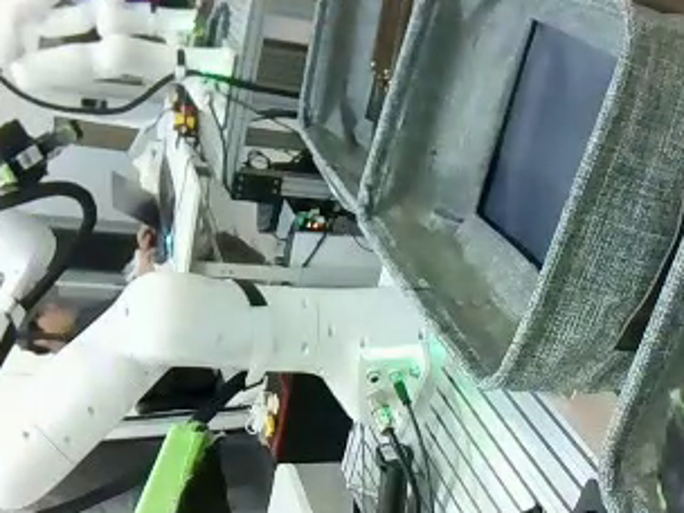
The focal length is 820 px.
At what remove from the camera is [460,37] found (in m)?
0.624

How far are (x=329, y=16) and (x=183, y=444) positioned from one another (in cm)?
80.9

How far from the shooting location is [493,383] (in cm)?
41.8

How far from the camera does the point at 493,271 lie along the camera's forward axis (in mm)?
588

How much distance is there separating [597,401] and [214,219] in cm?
210.3

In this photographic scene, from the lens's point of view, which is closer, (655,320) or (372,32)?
(655,320)

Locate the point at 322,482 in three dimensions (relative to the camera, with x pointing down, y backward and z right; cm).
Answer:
(46.6, -164.7, -4.4)

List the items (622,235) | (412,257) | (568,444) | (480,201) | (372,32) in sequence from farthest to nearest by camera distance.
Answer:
(372,32) > (568,444) > (480,201) > (412,257) > (622,235)

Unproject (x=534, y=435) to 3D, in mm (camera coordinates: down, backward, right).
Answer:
(187, -817, 196)

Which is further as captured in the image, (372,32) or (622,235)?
(372,32)

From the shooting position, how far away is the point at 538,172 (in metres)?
0.585

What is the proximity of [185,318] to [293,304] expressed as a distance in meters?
0.142

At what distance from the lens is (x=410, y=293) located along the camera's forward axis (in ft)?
1.750

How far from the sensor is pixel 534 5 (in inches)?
22.70

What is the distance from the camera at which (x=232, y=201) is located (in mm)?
2532

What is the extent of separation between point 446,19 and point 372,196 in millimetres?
153

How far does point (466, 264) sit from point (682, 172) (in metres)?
0.246

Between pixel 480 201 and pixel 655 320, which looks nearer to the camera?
pixel 655 320

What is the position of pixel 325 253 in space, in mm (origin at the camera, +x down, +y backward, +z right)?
(-10, -2457, -52)

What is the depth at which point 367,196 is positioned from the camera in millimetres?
651

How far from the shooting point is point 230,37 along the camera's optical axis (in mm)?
2341

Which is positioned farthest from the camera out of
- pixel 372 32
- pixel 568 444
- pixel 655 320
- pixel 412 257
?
pixel 372 32

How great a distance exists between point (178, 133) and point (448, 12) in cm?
214.3
